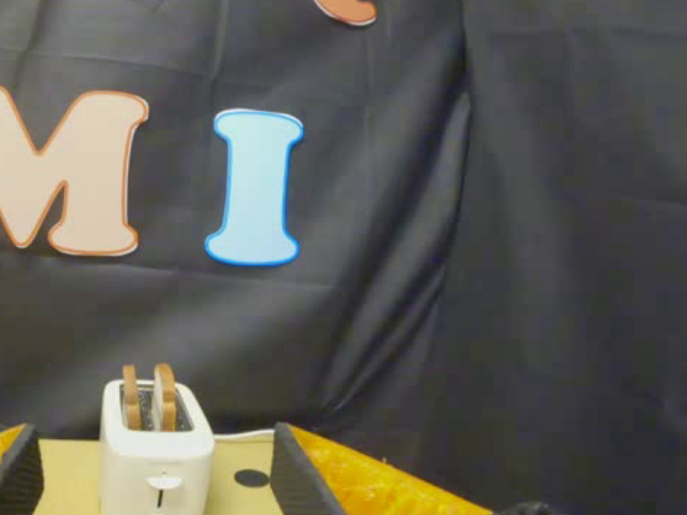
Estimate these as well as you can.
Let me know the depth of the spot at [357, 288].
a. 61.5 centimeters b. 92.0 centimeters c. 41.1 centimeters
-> b
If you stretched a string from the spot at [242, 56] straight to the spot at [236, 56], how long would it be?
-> 1.2 centimeters
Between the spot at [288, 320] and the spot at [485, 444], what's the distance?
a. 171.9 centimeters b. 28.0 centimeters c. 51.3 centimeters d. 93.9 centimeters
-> c
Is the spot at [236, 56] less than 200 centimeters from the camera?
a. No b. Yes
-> b
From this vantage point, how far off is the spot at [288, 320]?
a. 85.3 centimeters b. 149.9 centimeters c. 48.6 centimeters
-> a
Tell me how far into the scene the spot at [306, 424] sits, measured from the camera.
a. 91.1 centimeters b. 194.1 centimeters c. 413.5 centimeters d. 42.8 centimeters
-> a
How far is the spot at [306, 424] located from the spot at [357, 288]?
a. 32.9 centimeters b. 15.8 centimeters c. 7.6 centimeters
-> a
